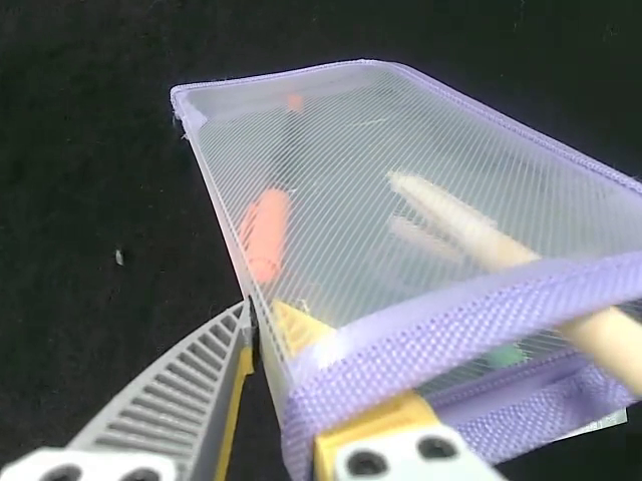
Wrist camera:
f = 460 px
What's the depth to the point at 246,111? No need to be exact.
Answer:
~27 centimeters.
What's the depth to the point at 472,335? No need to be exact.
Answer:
~9 centimeters.
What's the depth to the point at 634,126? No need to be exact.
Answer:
~29 centimeters.
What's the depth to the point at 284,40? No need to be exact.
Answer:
~26 centimeters.
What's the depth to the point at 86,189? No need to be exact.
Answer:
~24 centimeters.
